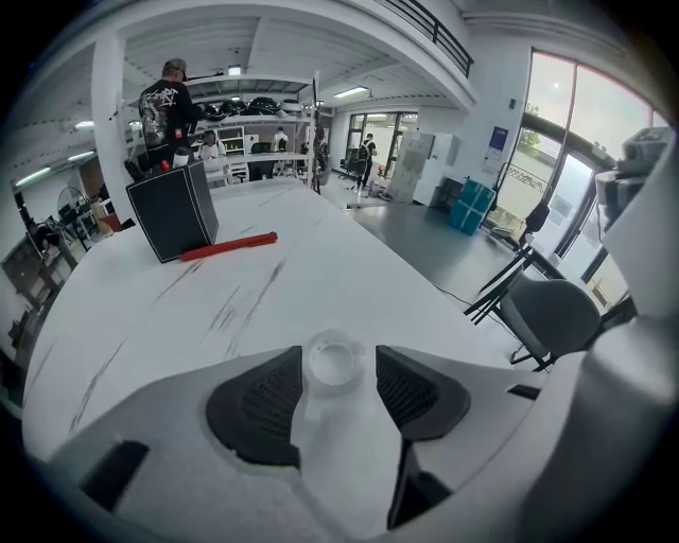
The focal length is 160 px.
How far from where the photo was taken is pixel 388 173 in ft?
14.953

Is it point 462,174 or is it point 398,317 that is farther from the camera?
point 462,174

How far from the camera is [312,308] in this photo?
14.9cm

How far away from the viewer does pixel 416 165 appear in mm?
3180

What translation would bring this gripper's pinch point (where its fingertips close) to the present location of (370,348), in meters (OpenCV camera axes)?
(0.019, 0.013, 0.014)

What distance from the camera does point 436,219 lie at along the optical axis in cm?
268.6

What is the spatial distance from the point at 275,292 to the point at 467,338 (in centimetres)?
20.7

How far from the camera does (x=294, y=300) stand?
6.04 inches

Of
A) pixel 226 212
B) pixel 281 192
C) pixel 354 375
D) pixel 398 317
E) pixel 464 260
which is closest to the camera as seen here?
pixel 354 375

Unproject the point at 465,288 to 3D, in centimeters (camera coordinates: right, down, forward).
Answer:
(121.7, 19.3, 130.5)

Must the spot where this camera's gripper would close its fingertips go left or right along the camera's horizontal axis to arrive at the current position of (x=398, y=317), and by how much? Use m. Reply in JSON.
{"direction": "right", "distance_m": 0.051}

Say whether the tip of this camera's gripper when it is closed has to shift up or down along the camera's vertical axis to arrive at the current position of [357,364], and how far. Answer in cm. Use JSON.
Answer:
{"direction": "down", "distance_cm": 2.1}

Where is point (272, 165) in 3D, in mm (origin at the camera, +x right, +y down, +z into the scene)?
(-1088, -1696, 2264)

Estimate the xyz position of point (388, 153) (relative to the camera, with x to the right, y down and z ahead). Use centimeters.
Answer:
(157.1, -362.3, 425.9)

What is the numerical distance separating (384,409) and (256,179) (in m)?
2.964

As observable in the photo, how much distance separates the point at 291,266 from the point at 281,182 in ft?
7.642

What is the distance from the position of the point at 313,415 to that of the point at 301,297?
4.03 inches

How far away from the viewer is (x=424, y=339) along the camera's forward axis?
0.435ft

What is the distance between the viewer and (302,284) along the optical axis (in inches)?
6.70

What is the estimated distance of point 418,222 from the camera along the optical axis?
94.38 inches

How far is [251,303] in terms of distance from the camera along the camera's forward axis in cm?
14.4

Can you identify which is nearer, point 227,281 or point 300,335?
point 300,335

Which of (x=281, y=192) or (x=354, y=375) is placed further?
(x=281, y=192)

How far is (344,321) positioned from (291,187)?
2156 mm

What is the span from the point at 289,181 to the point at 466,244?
9.179ft

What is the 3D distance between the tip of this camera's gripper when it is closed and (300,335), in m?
0.043

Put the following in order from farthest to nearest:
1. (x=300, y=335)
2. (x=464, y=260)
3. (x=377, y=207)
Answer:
(x=377, y=207) > (x=464, y=260) > (x=300, y=335)
